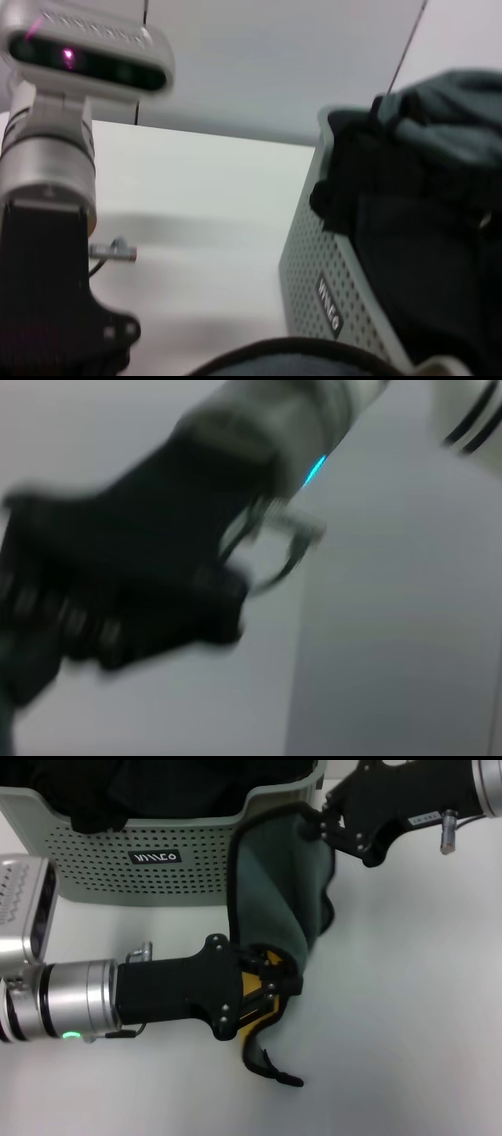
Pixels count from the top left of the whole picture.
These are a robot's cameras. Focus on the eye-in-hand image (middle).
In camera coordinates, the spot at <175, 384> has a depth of 80.7 centimeters.
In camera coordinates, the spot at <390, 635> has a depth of 129.7 centimeters.
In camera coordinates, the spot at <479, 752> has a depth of 130.6 centimeters.
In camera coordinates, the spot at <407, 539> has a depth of 129.5 centimeters.
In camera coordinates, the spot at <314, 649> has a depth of 130.0 centimeters.
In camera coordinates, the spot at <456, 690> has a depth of 130.3 centimeters.
